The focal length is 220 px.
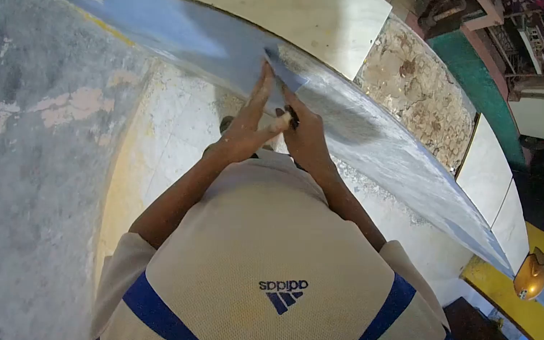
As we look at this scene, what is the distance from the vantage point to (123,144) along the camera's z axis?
1.40m

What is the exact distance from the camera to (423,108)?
0.31m

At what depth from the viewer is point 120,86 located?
1.02 m

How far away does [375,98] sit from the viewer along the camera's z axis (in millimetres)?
301

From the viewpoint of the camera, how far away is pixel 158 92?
1.38 metres

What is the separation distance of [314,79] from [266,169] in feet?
0.65

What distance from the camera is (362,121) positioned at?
43.9 cm

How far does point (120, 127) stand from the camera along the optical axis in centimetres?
126.3

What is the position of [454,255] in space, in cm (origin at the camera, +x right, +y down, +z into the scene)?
(211.8, 95.2, 178.2)

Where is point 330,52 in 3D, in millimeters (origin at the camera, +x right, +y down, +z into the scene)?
(82, -168, 276)

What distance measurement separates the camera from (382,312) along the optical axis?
0.498ft

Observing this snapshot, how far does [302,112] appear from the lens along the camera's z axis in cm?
35.5

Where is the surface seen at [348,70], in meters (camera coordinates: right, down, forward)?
(0.108, -0.143, 0.281)
